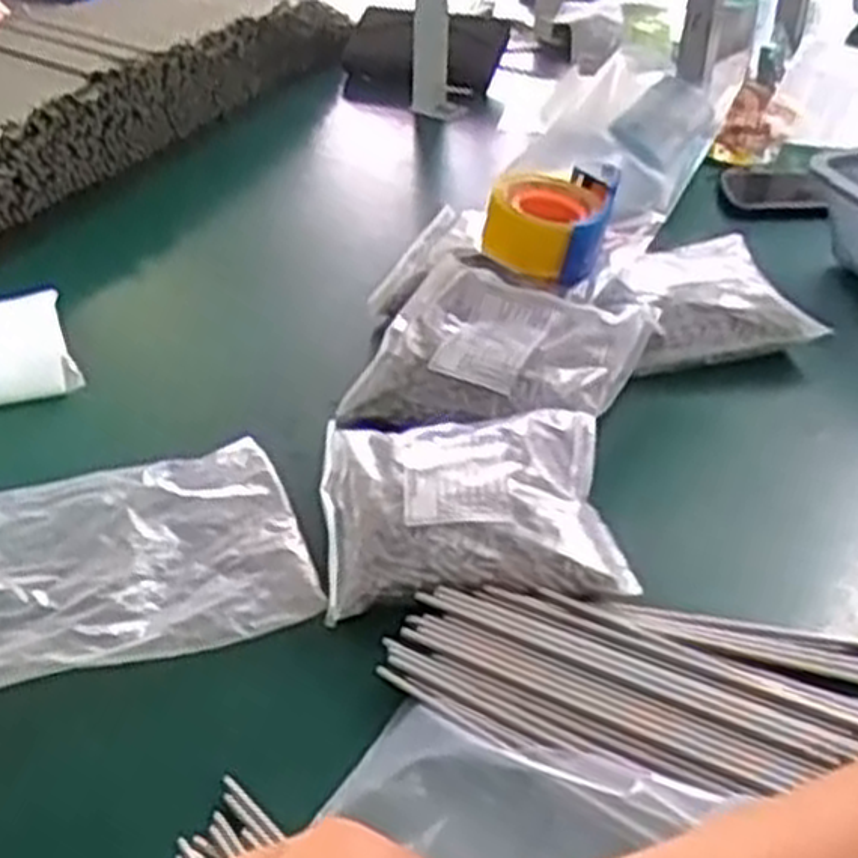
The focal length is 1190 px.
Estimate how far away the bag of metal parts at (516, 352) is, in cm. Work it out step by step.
Edge pixels: (335, 419), (657, 313)
True span ≈ 27.1 cm
Apparent span = √((657 − 335)² + (419 − 313)²) = 339 px
Depth = focal length × true span / apparent span = 1190 × 27.1 / 339 = 95.1 cm
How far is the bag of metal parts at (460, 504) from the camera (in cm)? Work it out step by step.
Edge pixels: (325, 617), (641, 585)
True span ≈ 21.8 cm
Apparent span = √((641 − 325)² + (617 − 585)²) = 318 px
Depth = focal length × true span / apparent span = 1190 × 21.8 / 318 = 81.6 cm
